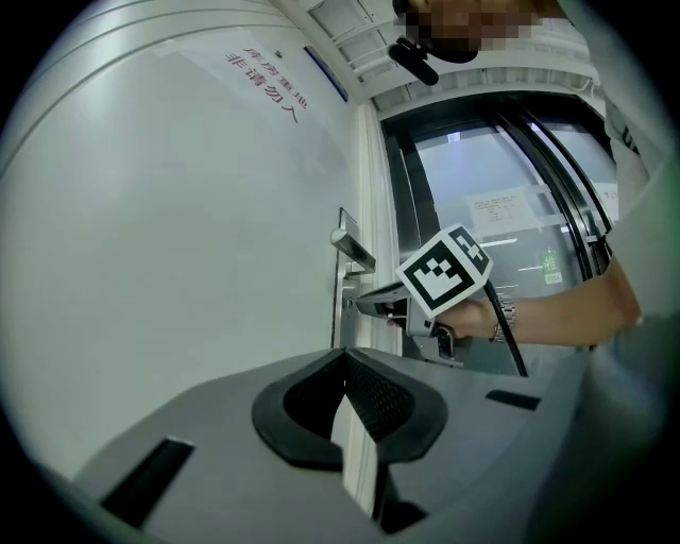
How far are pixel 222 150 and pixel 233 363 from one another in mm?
219

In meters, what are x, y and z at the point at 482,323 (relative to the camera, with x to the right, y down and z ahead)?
(0.166, 0.060, 0.144)

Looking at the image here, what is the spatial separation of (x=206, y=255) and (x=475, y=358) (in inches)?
31.67

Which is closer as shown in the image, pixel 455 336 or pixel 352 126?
pixel 455 336

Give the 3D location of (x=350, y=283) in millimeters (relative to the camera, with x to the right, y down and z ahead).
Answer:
(21, 22, 299)

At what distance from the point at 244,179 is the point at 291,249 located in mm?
104

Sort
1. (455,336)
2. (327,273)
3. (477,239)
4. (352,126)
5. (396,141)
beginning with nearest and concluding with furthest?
(455,336) < (327,273) < (352,126) < (477,239) < (396,141)

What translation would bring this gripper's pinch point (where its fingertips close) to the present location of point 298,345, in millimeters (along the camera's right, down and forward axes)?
(-61, 44, 85)

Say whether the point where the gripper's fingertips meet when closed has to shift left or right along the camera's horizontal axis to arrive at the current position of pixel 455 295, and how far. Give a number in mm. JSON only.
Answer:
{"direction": "right", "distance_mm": 99}

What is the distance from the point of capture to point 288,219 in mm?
210

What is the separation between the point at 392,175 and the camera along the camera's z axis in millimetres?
766

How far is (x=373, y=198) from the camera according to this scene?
421 millimetres

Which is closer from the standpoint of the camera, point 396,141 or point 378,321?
point 378,321

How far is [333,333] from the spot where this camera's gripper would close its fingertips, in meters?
0.156

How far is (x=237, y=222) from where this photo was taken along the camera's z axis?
148mm

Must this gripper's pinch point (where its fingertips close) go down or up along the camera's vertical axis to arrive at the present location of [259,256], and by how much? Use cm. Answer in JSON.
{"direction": "up", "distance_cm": 7.0}

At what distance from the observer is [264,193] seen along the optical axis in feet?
0.582

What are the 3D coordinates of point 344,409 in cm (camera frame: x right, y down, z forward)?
(1.1, 25.4, 24.1)

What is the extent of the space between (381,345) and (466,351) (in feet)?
0.618

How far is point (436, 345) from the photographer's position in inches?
6.71

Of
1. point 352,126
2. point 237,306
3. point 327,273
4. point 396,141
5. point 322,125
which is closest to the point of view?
point 237,306

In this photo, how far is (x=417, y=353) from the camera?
1.573 feet

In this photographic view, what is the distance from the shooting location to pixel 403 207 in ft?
2.335

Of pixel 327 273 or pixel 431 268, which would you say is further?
pixel 327 273

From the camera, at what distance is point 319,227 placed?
263 mm

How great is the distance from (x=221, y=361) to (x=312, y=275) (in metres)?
0.159

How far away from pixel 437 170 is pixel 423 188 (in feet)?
0.532
